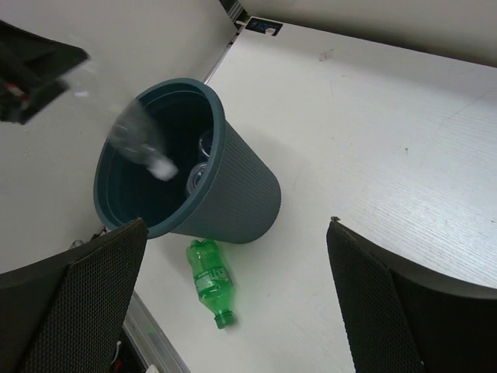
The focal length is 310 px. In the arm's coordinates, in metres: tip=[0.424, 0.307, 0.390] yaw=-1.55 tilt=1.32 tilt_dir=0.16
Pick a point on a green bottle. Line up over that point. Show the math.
Green bottle: at (211, 277)
Spot straight below the gripper: (369, 287)
Gap right in the picture: about -0.247 m
Gap up in the picture: about 0.022 m
Picture right, in the arm's axes = (cos(yaw), sin(yaw)) = (cos(-1.55), sin(-1.55)) = (0.021, -1.000)
Picture up, in the arm's axes = (-sin(yaw), cos(yaw)) = (1.000, 0.021)
Move = gap right * picture right + gap up * picture up = -0.247 * (0.021, -1.000) + 0.022 * (1.000, 0.021) = (0.017, 0.247) m
New position = tip + move = (0.424, 0.307) + (0.017, 0.247) = (0.441, 0.554) m
Length of the move = sqrt(0.017^2 + 0.247^2) = 0.248 m
Lined up to begin with (within 0.02 m)? 0.248 >= 0.02, so no
